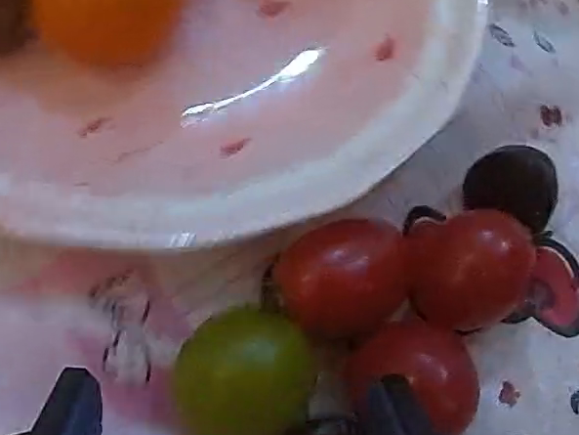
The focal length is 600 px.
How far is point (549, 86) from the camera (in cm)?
17.3
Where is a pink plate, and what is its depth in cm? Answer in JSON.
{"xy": [227, 152], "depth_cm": 15.8}
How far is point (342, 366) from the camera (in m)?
0.138
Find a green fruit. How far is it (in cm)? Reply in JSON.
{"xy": [243, 376], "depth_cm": 12.6}
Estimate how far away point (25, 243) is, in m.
0.142
